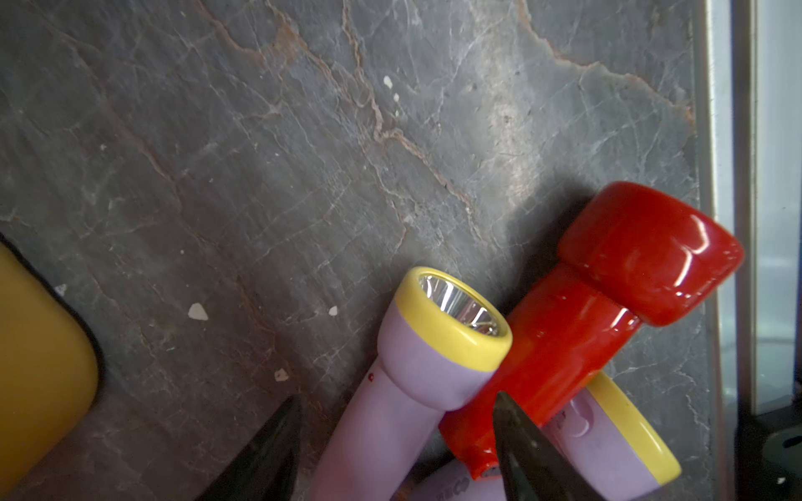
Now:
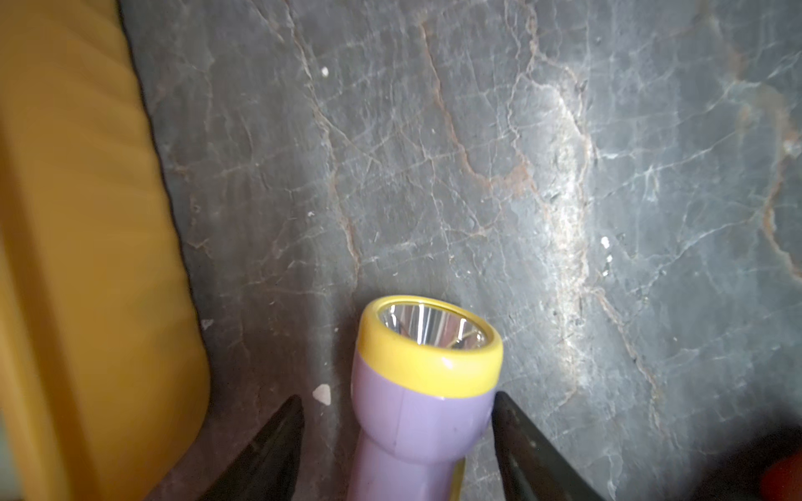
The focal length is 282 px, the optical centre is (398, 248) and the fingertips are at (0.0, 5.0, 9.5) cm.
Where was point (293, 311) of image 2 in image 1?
[135, 249]
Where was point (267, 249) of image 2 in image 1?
[80, 198]
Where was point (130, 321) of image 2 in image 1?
out of view
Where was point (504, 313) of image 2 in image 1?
[323, 183]
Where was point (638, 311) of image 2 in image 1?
[435, 140]
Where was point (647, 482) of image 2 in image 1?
[484, 285]
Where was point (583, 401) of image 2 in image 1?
[415, 238]
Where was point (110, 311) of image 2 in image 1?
out of view
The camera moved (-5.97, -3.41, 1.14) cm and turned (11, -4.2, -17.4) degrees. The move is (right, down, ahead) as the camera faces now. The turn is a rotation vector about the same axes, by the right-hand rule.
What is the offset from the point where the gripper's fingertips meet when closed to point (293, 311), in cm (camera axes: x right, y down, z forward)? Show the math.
Same point in image 1: (135, 249)
Lens distortion: small
Corrected for the turn = (135, 249) rotated by (-11, 4.2, 17.4) degrees = (176, 230)
Disparity in x = 176 - 293 = -117 px
Pixels from centre = 176 - 398 = -222 px
Depth = (focal length · move right - pixels from centre · move ahead) / disparity = (282 · (-5.97) - (-222) · 1.14) / (-117) = (-1683.54 - (-253.08)) / (-117) = -1430.46 / (-117) = 12.2 cm
Right of the camera = (x - centre x) · depth / focal length = (293 - 398) · 12.2 / 282 = -4.5 cm
Down from the camera = (y - centre y) · depth / focal length = (311 - 248) · 12.2 / 282 = 2.7 cm
From the fingertips = (right, down, depth) - fingertips = (-4.5, 2.7, 12.2) - (0.0, 5.0, 9.5) = (-4.5, -2.3, 2.7) cm
Is that point where the fingertips would close? no
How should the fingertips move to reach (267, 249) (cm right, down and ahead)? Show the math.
Same point in image 1: (80, 198)
Lens distortion: small
Corrected for the turn = (80, 198) rotated by (-11, 4.2, 17.4) degrees = (153, 174)
Disparity in x = 153 - 267 = -114 px
Pixels from centre = 153 - 398 = -245 px
Depth = (focal length · move right - pixels from centre · move ahead) / disparity = (282 · (-5.97) - (-245) · 1.14) / (-114) = (-1683.54 - (-279.3)) / (-114) = -1404.24 / (-114) = 12.3 cm
Right of the camera = (x - centre x) · depth / focal length = (267 - 398) · 12.3 / 282 = -5.7 cm
Down from the camera = (y - centre y) · depth / focal length = (249 - 248) · 12.3 / 282 = 0.0 cm
From the fingertips = (right, down, depth) - fingertips = (-5.7, 0.0, 12.3) - (0.0, 5.0, 9.5) = (-5.7, -5.0, 2.8) cm
Is that point where the fingertips would close? no
